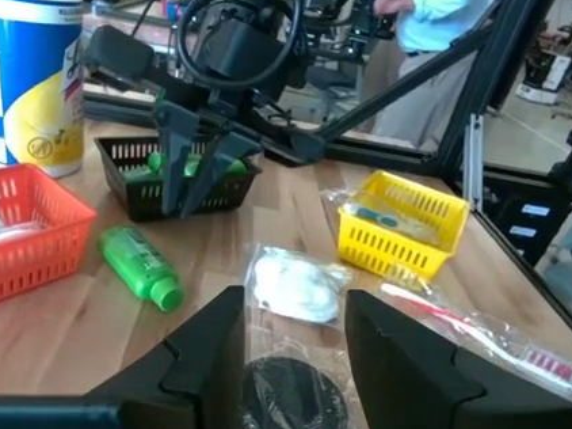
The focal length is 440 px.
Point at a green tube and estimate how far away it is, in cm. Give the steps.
Position in the image: (143, 269)
Opposite edges: (126, 282), (159, 254)
Span in the image = sqrt((159 - 126)**2 + (282 - 254)**2) = 43 px
True span ~ 3.5 cm
Distance from the camera = focal length * true span / span in the image = 440 * 3.5 / 43 = 35.8 cm
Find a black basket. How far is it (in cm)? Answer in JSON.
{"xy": [125, 151], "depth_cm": 49.3}
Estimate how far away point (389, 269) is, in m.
0.42
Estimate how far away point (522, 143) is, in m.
3.91
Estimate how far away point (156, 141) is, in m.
0.51
